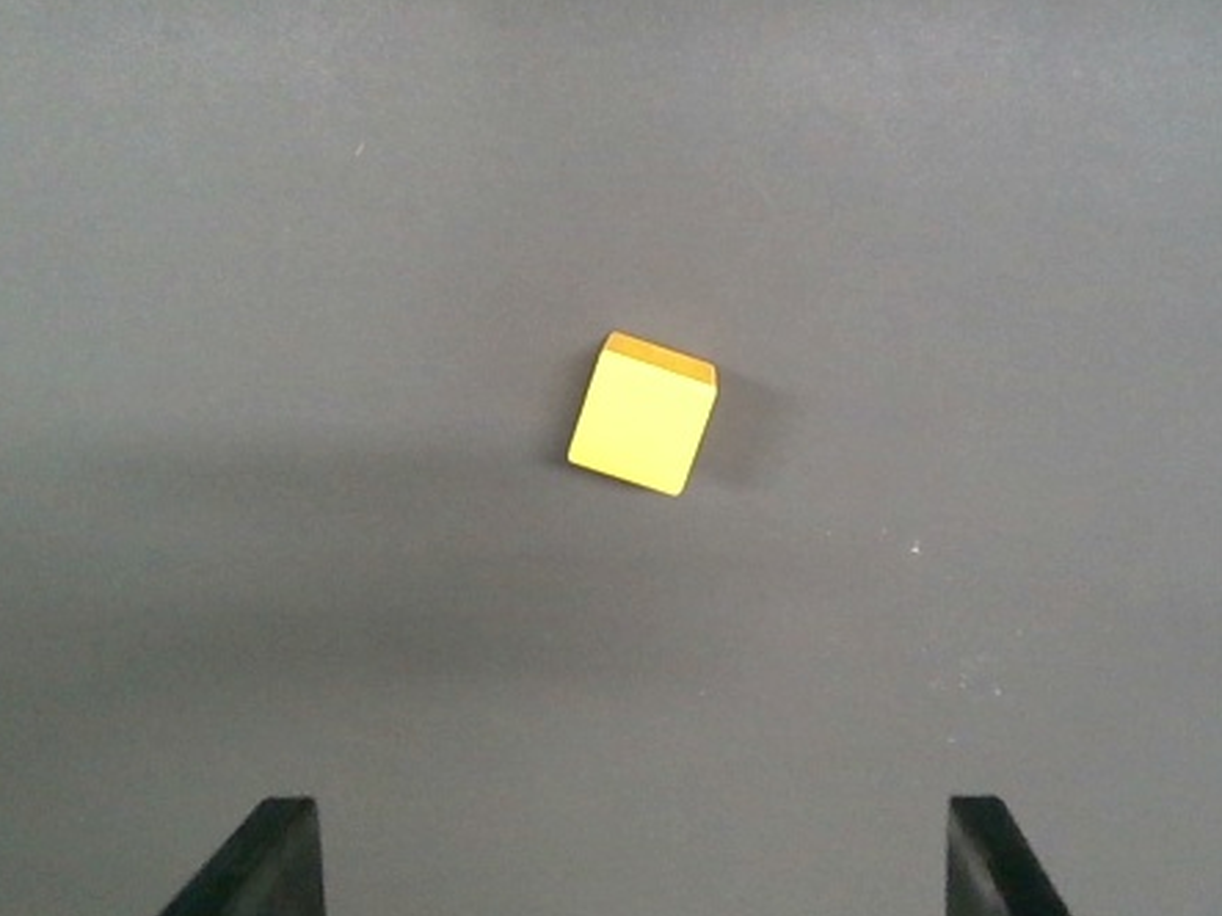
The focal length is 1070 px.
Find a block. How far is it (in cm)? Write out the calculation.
Pixel: (644, 415)
Endpoints: (583, 394), (705, 435)
Apparent size = sqrt((705 - 583)^2 + (435 - 394)^2) = 129 px
True size: about 5.4 cm
Distance = focal length * true size / apparent size = 1070 * 5.4 / 129 = 44.8 cm
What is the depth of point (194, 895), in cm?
12.2
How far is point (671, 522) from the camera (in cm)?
50.9
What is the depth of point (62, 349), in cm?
48.7
